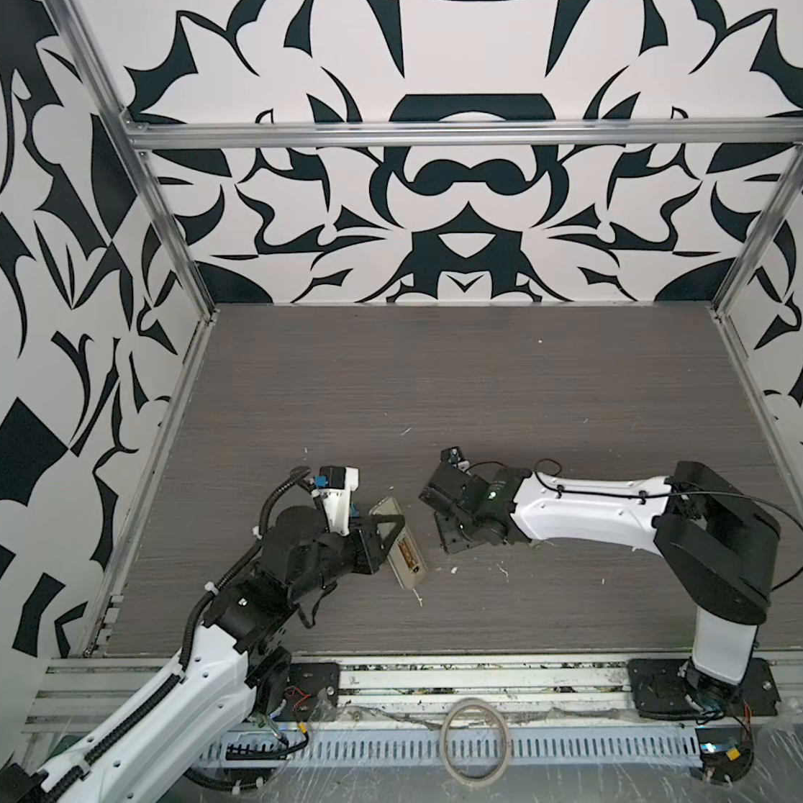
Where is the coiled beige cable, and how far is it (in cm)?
(445, 729), 71.0 cm
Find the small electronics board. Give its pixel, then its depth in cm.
(726, 752), 71.6 cm
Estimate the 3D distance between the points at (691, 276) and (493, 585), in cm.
80.1
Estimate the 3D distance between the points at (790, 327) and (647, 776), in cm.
80.5
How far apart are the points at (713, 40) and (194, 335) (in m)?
1.15
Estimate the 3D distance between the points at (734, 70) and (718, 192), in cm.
23.6
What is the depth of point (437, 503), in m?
0.71
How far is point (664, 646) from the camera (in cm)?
79.6
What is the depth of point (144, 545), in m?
0.89
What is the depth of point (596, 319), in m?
1.23
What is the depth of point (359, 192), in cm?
105.6
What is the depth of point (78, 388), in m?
0.86
